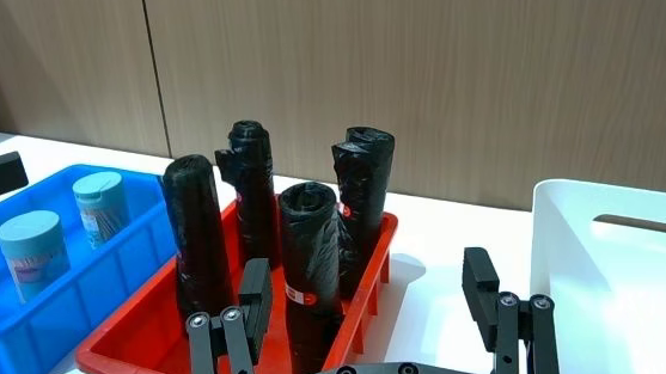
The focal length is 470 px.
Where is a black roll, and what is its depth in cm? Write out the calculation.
Location: (306, 203)
Edge pixels: (286, 280), (337, 278)
Apparent size = √((337 - 286)² + (280 - 278)²) = 51 px
Actual size ≈ 3.8 cm
Distance from the camera = focal length × actual size / apparent size = 470 × 3.8 / 51 = 35.0 cm
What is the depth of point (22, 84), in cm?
80.5
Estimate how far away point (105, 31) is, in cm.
71.3
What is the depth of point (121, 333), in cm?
34.9
